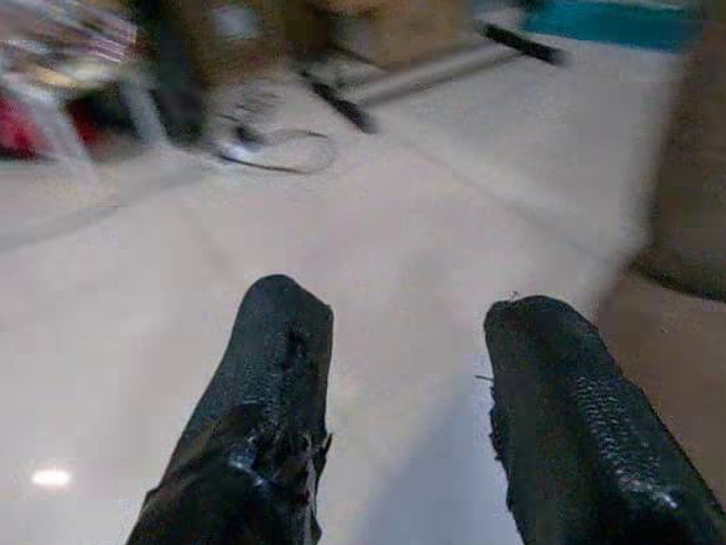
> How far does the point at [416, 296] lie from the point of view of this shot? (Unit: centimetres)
92.3 cm
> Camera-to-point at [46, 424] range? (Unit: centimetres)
84.6 cm
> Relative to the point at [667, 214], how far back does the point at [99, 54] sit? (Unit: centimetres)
79.6 cm
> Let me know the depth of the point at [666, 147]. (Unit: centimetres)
36.0 cm
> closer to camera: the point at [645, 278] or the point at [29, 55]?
the point at [645, 278]
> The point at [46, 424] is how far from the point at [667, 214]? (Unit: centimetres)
90.8 cm
